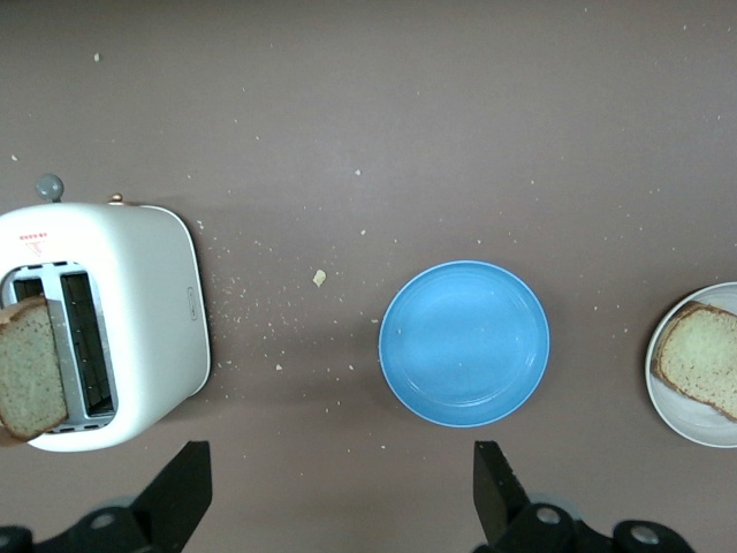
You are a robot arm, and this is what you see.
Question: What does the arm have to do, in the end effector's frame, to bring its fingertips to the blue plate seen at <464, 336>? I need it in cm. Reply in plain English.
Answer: In the gripper's own frame, the offset from the fingertips to the blue plate seen at <464, 336> is 12.0 cm to the right, 3.7 cm down and 37.1 cm forward.

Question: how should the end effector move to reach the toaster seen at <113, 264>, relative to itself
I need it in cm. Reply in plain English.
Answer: Shift 21.2 cm to the left, 5.8 cm up and 22.1 cm forward.

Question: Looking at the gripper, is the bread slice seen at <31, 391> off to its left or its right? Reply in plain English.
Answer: I'd say left.

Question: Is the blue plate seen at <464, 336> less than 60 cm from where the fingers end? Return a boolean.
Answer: true

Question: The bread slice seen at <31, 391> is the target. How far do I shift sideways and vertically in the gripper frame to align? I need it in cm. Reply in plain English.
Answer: To center the bread slice seen at <31, 391> on the tool axis, the gripper moves 26.7 cm to the left and 4.4 cm down.

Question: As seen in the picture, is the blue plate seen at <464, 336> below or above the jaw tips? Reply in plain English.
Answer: The blue plate seen at <464, 336> appears above the jaw tips in the picture.

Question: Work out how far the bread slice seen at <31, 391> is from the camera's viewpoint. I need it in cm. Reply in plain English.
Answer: The bread slice seen at <31, 391> sits about 35.9 cm away.

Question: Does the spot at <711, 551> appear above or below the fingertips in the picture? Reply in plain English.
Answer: The spot at <711, 551> appears below the fingertips in the picture.

